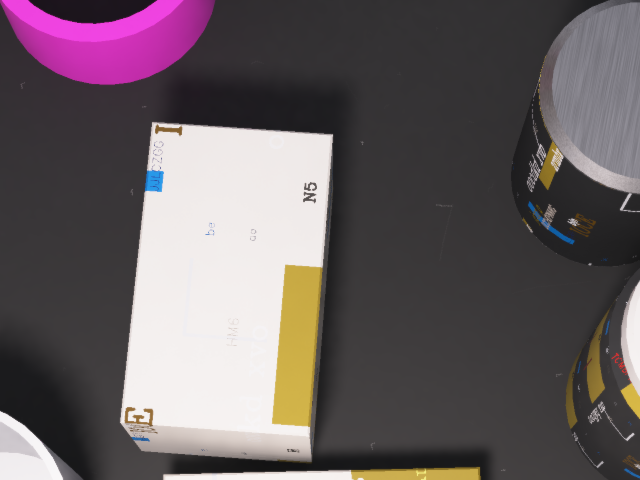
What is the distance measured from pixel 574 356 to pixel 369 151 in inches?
4.67

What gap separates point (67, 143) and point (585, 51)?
22.8cm

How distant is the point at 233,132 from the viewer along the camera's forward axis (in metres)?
0.638

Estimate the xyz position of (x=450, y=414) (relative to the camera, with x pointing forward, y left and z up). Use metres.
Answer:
(0.683, -0.052, -0.069)

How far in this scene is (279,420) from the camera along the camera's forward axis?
610 millimetres

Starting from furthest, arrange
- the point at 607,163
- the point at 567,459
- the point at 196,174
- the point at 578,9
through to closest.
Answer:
the point at 578,9, the point at 567,459, the point at 196,174, the point at 607,163

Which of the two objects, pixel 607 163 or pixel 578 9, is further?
pixel 578 9

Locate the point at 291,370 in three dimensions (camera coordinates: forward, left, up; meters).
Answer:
(0.615, 0.010, -0.047)

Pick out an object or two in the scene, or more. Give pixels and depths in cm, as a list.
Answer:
- box [230, 293]: 62.2 cm

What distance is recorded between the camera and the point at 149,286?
62.3 cm

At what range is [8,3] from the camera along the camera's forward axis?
2.226 ft

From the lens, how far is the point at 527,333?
0.691m

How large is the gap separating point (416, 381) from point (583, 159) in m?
0.135

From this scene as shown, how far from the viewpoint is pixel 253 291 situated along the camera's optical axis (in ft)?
2.042

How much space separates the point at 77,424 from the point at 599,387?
0.213m

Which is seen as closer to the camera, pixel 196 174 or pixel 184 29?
pixel 196 174

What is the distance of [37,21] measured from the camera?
67.6cm

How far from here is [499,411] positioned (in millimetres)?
683
